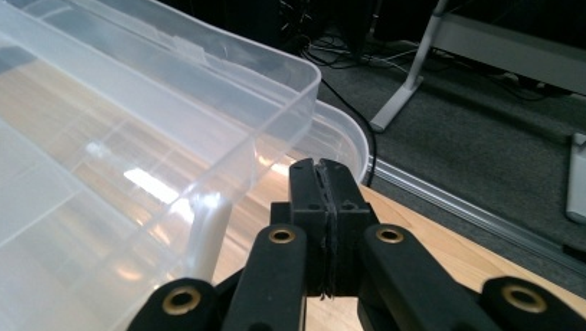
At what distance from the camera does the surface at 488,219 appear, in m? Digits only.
1.072
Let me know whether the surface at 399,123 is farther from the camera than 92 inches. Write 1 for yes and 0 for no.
0
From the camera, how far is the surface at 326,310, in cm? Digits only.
24.8
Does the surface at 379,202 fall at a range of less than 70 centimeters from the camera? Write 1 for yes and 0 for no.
1
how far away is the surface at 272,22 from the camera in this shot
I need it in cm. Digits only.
139.3
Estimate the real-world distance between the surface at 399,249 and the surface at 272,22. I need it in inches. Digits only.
58.5
